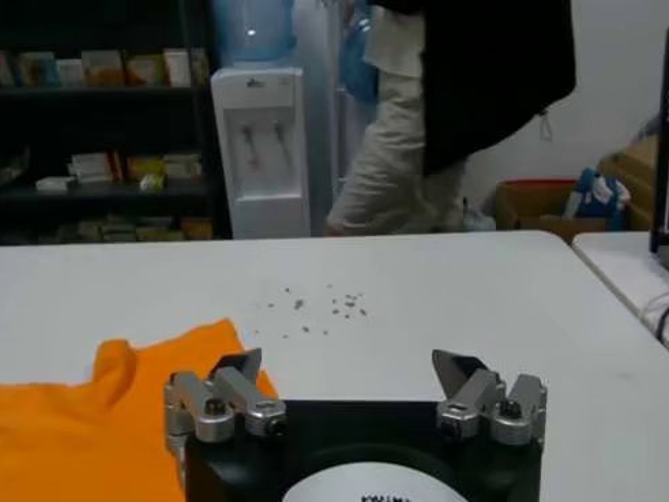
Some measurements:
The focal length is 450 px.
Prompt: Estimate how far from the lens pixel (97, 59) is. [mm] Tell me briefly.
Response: Pixel (97, 59) sits 1623 mm from the camera.

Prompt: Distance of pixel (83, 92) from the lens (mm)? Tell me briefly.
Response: The distance between the lens and pixel (83, 92) is 1534 mm.

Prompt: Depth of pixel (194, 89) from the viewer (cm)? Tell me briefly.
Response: From the viewpoint of this photo, pixel (194, 89) is 149.4 cm away.

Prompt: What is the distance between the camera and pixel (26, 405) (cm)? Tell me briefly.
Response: From the lens, pixel (26, 405) is about 36.2 cm away.

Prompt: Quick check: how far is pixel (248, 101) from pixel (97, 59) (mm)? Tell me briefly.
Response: The segment joining pixel (248, 101) and pixel (97, 59) has a length of 657 mm.

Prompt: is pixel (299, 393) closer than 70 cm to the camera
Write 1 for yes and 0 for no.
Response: 1

